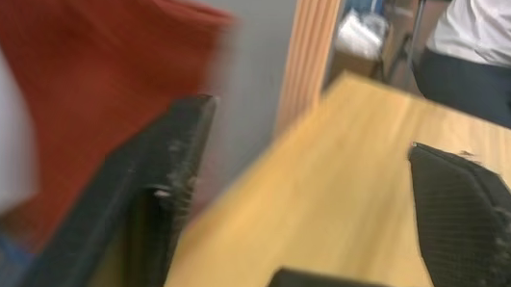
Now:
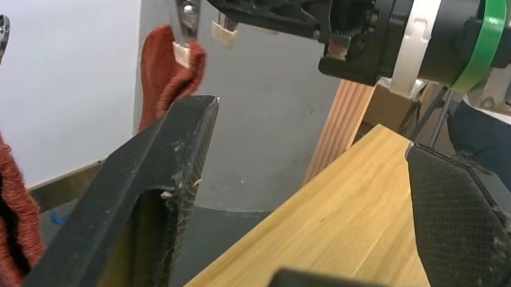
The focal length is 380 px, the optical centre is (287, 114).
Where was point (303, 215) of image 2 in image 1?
[275, 183]
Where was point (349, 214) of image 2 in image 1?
[329, 172]
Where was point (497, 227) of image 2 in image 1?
on the gripper
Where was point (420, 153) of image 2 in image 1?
on the gripper
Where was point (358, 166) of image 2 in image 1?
[329, 120]
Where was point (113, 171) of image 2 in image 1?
on the gripper
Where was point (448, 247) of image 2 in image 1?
on the gripper
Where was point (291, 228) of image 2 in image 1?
[262, 201]
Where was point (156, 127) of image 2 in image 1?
on the gripper
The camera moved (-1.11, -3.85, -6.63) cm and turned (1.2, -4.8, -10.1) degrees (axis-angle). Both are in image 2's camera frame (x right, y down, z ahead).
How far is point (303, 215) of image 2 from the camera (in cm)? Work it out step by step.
In image 1: (275, 183)
Lens distortion: small
Corrected for the turn = (275, 183) rotated by (-1.2, 4.8, 10.1) degrees = (294, 191)
Disparity in y = 191 − 215 = -24 px
Pixels from centre = 191 − 114 = 77 px
Depth = (focal length × move down − pixels from centre × move ahead) ÷ disparity = (380 × (-3.85) − 77 × (-6.63)) ÷ (-24) = (-1463 − (-510.51)) ÷ (-24) = -952.49 ÷ (-24) = 39.7 cm
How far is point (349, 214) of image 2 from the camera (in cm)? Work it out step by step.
In image 1: (329, 172)
Lens distortion: small
Corrected for the turn = (329, 172) rotated by (-1.2, 4.8, 10.1) degrees = (350, 190)
Disparity in y = 190 − 214 = -24 px
Pixels from centre = 190 − 114 = 76 px
Depth = (focal length × move down − pixels from centre × move ahead) ÷ disparity = (380 × (-3.85) − 76 × (-6.63)) ÷ (-24) = (-1463 − (-503.88)) ÷ (-24) = -959.12 ÷ (-24) = 40.0 cm
